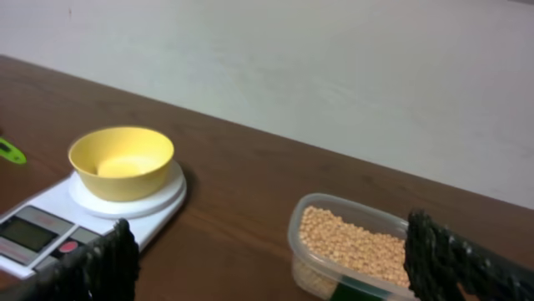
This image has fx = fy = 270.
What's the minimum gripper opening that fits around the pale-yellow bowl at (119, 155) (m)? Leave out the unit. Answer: 0.109
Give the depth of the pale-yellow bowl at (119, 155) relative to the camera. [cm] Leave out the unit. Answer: 38.0
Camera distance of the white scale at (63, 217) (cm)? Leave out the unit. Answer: 30.7
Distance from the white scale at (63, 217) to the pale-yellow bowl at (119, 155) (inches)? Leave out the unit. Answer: 4.1
